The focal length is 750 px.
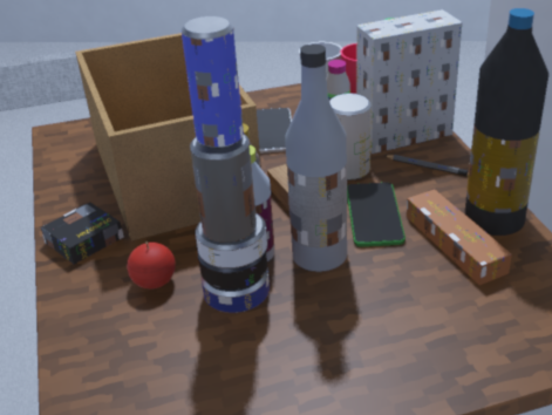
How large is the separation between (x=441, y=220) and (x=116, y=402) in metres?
0.482

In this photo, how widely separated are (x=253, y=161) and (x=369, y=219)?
0.219 m

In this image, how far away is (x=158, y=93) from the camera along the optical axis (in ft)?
4.266

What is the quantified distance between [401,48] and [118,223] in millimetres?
499

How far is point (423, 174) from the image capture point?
1184 millimetres

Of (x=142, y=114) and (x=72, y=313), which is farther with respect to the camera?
(x=142, y=114)

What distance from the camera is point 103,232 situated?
106.4cm

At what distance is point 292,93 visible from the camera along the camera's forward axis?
1.441 m

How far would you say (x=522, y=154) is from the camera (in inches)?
38.04

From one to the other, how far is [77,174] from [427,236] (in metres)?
0.574

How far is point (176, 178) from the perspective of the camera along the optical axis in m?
1.057

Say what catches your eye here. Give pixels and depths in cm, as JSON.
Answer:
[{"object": "can", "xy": [356, 131], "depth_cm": 112.8}, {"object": "box", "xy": [409, 77], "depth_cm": 118.6}, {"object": "phone", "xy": [374, 215], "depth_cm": 108.7}]

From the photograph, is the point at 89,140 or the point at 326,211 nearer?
the point at 326,211

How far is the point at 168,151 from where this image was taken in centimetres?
103.0

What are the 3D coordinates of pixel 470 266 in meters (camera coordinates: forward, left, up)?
(0.966, -0.254, -0.077)

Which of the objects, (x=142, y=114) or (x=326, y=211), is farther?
(x=142, y=114)

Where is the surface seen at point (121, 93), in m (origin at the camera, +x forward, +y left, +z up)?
(1.277, 0.257, 0.191)

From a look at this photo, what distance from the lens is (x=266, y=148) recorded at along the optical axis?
1.260 m
